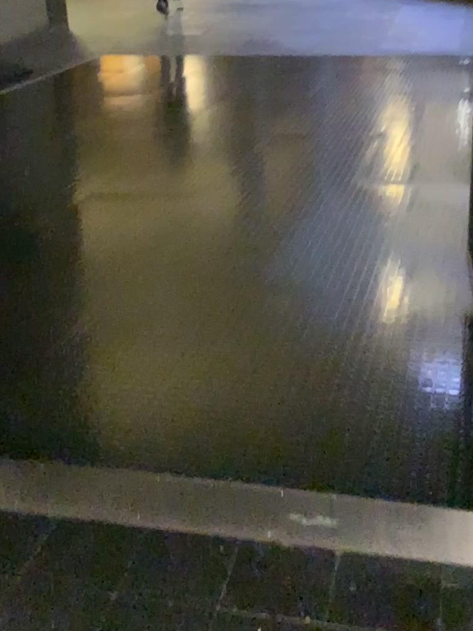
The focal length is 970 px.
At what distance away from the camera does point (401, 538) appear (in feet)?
6.58

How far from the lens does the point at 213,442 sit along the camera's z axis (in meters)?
2.37

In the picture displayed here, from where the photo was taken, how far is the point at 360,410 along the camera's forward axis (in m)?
2.49

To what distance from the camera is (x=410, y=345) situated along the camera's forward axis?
110 inches

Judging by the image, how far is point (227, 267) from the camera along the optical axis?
333cm

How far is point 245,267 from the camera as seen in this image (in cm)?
332

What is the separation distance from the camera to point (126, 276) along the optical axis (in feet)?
10.9

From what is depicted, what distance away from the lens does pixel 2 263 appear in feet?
10.2

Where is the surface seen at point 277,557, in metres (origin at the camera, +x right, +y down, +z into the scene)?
(0.08, 0.47, 1.97)

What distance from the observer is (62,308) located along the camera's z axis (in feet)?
10.2

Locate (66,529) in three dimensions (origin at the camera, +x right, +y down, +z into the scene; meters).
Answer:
(-0.35, 0.44, 2.07)

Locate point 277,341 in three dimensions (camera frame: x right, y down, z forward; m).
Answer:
(0.12, 0.07, 2.86)
